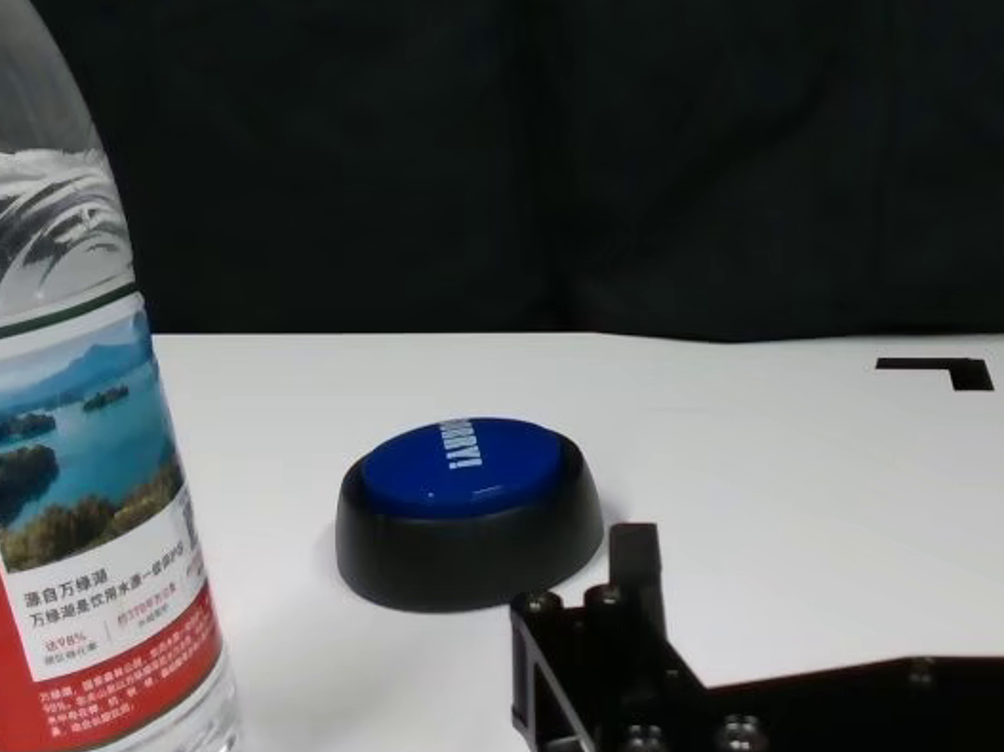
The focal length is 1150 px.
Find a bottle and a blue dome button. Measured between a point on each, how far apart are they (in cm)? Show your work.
Bottle: at (105, 690), depth ≈ 23.7 cm
Blue dome button: at (461, 467), depth ≈ 35.7 cm
Offset across the image ≈ 6.8 cm
Depth offset = 35.7 - 23.7 = 12.0 cm
Distance = √(offset across the image² + depth offset²) = √(6.8² + 12.0²) = 13.8 cm
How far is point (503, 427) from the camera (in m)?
0.39
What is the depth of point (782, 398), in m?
0.49
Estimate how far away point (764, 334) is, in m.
0.57
